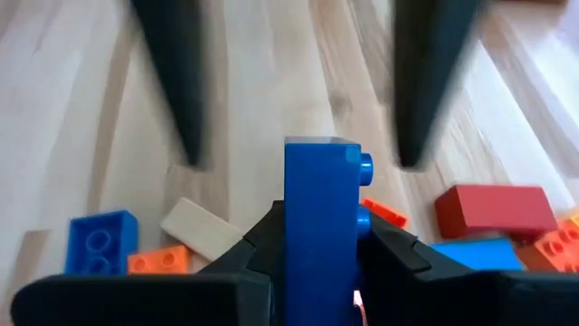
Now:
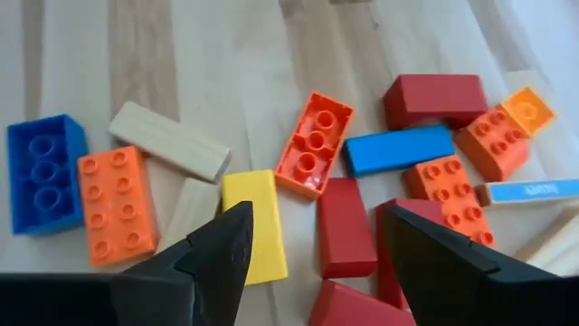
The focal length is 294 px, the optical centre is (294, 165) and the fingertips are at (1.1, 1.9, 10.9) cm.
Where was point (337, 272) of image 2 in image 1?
out of view
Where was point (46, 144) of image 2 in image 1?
[103, 239]
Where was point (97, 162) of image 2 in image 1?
[147, 262]
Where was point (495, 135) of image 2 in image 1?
[569, 256]
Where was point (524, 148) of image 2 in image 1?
out of view
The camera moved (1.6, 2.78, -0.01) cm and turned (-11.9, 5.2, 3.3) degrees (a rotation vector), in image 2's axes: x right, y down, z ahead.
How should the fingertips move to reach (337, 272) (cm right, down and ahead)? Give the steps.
In image 1: out of view, so can't triangulate
Depth by eye ≈ 17.3 cm
Right of the camera = (x - centre x) × depth / focal length = (337 - 294) × 17.3 / 294 = 2.5 cm
Down from the camera = (y - centre y) × depth / focal length = (272 - 165) × 17.3 / 294 = 6.3 cm
From the fingertips = (right, down, depth) - fingertips = (2.5, 6.3, 17.3) - (1.1, 1.9, 10.9) = (1.4, 4.4, 6.4) cm
Between the fingers? no
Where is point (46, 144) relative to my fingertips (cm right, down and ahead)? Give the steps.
In image 1: (103, 239)
Lens distortion: small
Corrected for the turn = (103, 239) rotated by (11.9, -5.2, -3.3) degrees = (73, 191)
Parallax in y = 191 - 144 = 47 px
Pixels from centre = 191 - 165 = 26 px
Depth = (focal length × move down - pixels from centre × move ahead) / parallax = (294 × 2.78 - 26 × (-0.01)) / 47 = (817.32 - (-0.26)) / 47 = 817.58 / 47 = 17.4 cm
Right of the camera ≈ -14.9 cm
Down from the camera ≈ -1.3 cm
From the fingertips = (right, down, depth) - fingertips = (-14.9, -1.3, 17.4) - (1.1, 1.9, 10.9) = (-16.0, -3.2, 6.5) cm
Between the fingers? no
